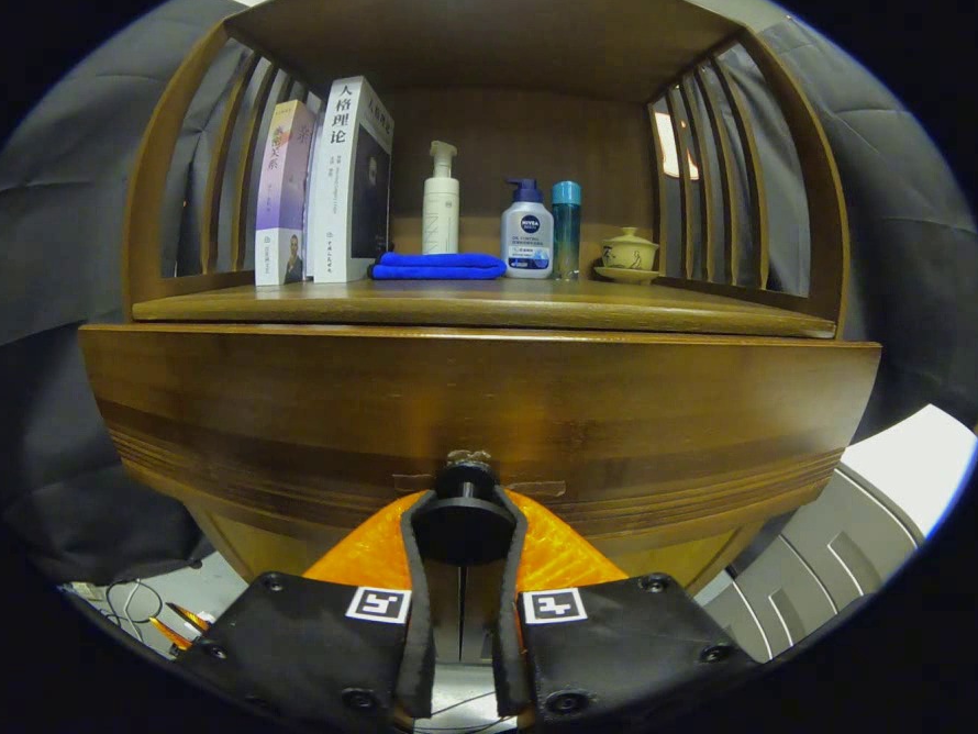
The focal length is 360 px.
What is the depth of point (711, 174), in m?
0.31
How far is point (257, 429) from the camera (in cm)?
16.2
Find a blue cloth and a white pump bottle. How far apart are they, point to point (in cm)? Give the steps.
Blue cloth: at (443, 265), depth ≈ 34.8 cm
White pump bottle: at (443, 186), depth ≈ 37.5 cm
Offset across the image ≈ 12.2 cm
Depth offset = 37.5 - 34.8 = 2.7 cm
Distance = sqrt(offset across the image^2 + depth offset^2) = sqrt(12.2^2 + 2.7^2) = 12.5 cm
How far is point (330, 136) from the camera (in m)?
0.27
